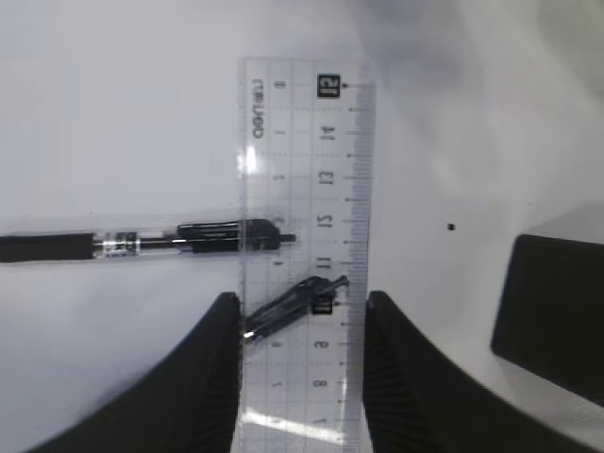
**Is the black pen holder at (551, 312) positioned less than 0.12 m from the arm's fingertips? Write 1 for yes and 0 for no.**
0

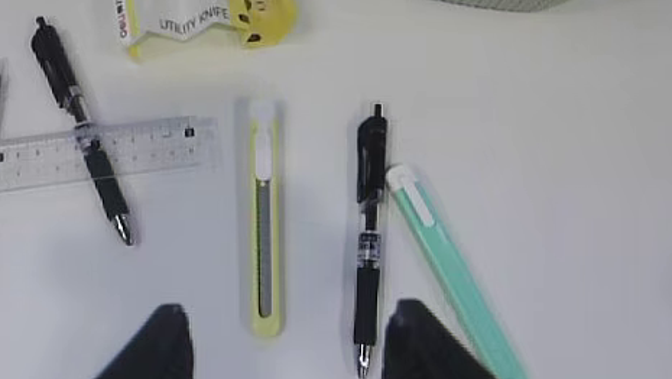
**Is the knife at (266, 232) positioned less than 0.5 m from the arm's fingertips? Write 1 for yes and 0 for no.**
1

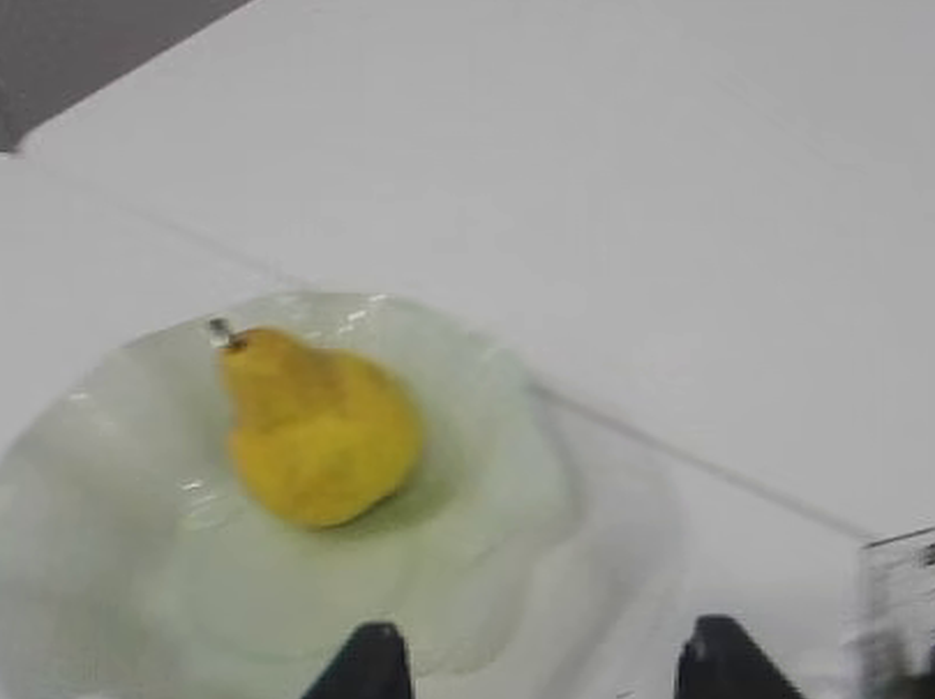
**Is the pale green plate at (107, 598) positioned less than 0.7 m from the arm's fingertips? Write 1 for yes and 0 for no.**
1

